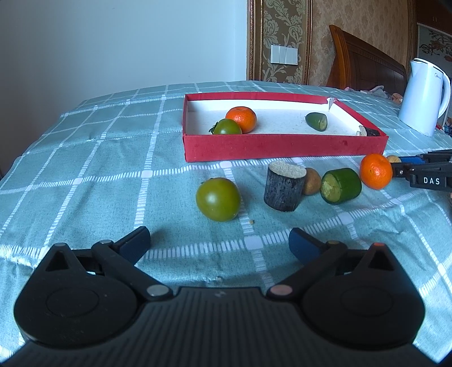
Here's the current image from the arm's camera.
(1) In a camera frame with z pointing forward, is the z-offset from the orange at pixel (x=242, y=115) to the green tomato at pixel (x=219, y=195) positive or negative?
Solution: negative
(2) Moving straight at a fixed speed, which of the green tomato at pixel (x=219, y=195) or the orange at pixel (x=242, y=115) would take the camera fewer seconds to touch?
Solution: the green tomato
